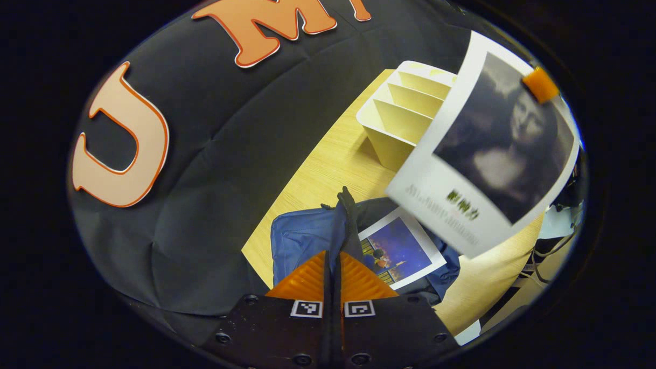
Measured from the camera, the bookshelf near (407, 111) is 32 centimeters away.
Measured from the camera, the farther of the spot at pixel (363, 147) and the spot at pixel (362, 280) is the spot at pixel (363, 147).
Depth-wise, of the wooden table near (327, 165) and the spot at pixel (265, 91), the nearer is the spot at pixel (265, 91).
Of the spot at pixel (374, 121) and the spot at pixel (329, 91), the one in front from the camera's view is the spot at pixel (374, 121).
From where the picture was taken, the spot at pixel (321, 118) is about 56 centimeters away.
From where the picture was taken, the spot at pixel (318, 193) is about 52 centimeters away.
